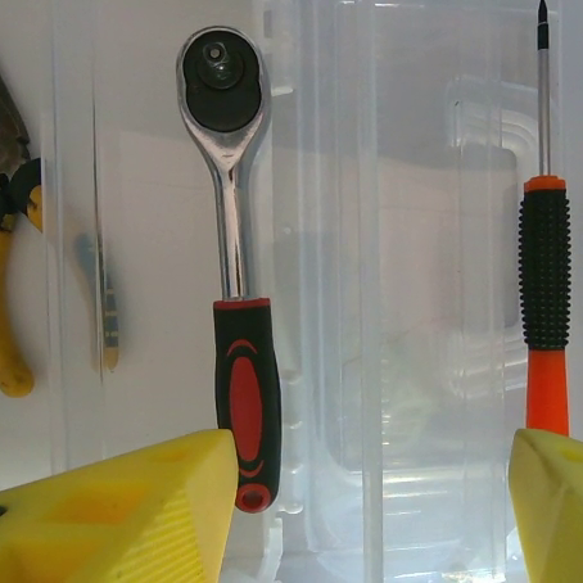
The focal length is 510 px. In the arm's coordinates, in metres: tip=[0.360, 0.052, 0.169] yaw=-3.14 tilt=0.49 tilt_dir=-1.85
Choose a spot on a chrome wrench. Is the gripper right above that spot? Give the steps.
Chrome wrench: pixel (229, 224)
Spot straight below the gripper: (327, 344)
Error right in the picture ≈ -0.035 m
Error up in the picture ≈ 0.049 m
Picture right, in the arm's axes = (cos(yaw), sin(yaw)) = (cos(-3.14), sin(-3.14)) = (-1.000, -0.002)
Picture up, in the arm's axes = (-sin(yaw), cos(yaw)) = (0.002, -1.000)
Move = error right * picture right + error up * picture up = -0.035 * (-1.000, -0.002) + 0.049 * (0.002, -1.000) = (0.035, -0.049) m
Goal = tip + move = (0.360, 0.052) + (0.035, -0.049) = (0.395, 0.003) m
Length of the move = sqrt(0.035^2 + (-0.049)^2) = 0.060 m
Lined up (within 0.02 m)? 0.060 >= 0.02, so no
